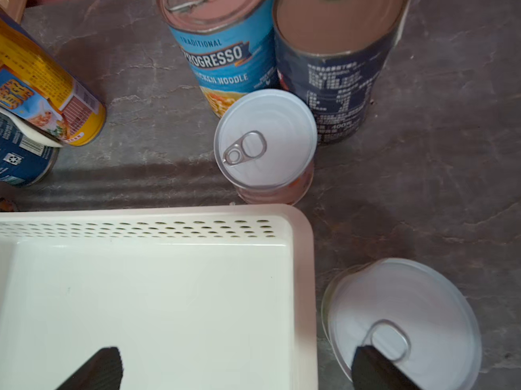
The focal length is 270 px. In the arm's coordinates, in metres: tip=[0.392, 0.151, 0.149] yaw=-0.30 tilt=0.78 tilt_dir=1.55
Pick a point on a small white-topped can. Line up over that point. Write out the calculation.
Small white-topped can: at (425, 307)
Going straight down, the gripper lands at: (277, 325)
Error right in the image ≈ 0.089 m
Error up in the image ≈ 0.016 m
Image right, in the arm's axes = (cos(yaw), sin(yaw)) = (cos(-0.30), sin(-0.30)) = (0.955, -0.296)
Image up, in the arm's axes = (-sin(yaw), cos(yaw)) = (0.296, 0.955)
Move = error right * image right + error up * image up = 0.089 * (0.955, -0.296) + 0.016 * (0.296, 0.955) = (0.090, -0.011) m
New position = tip + move = (0.392, 0.151) + (0.090, -0.011) = (0.482, 0.140) m
Length of the move = sqrt(0.090^2 + (-0.011)^2) = 0.091 m
Lined up already (within 0.02 m)? 0.091 >= 0.02, so no
